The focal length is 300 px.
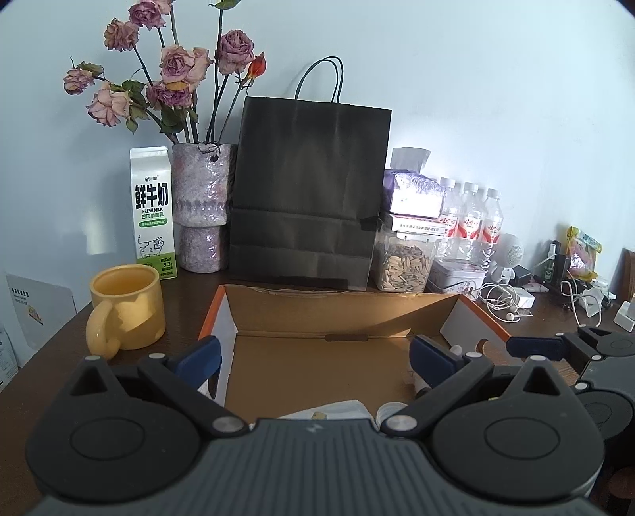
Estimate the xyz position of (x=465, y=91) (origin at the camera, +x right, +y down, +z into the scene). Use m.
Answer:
(0.332, -0.385, 0.514)

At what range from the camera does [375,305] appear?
377mm

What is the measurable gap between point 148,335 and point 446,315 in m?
0.404

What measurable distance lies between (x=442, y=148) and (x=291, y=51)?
1.234 ft

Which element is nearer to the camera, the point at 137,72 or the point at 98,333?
the point at 98,333

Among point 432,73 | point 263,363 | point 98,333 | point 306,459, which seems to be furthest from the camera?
point 432,73

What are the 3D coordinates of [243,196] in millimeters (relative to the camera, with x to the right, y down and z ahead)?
(-124, -119, 493)

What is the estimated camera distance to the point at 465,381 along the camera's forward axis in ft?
0.249

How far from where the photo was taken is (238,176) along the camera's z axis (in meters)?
0.480

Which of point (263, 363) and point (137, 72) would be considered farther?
point (137, 72)

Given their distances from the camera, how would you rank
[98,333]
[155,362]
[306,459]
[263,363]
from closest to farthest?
[306,459] < [155,362] < [98,333] < [263,363]

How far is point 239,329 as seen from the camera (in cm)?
36.5

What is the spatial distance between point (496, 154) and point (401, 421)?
0.709 meters

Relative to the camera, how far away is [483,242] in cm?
59.1

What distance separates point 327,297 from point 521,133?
24.92 inches

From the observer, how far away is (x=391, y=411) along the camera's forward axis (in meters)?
0.249

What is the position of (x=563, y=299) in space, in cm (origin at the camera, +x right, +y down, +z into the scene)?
(63.3, 8.8, 55.9)

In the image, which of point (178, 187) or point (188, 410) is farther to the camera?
point (178, 187)

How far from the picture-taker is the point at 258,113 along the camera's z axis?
0.449m

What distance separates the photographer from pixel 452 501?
0.113 ft

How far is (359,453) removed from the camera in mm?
50

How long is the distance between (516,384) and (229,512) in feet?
0.265

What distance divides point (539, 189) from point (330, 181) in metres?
0.572
